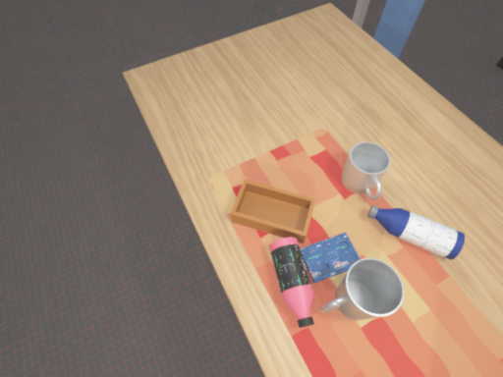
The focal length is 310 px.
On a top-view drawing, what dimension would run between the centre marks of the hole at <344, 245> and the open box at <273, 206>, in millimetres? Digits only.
174
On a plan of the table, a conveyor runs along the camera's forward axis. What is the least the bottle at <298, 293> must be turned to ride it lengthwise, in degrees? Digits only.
11
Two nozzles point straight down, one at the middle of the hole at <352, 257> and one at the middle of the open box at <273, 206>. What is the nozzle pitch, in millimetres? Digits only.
200
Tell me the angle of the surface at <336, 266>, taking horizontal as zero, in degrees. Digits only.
1
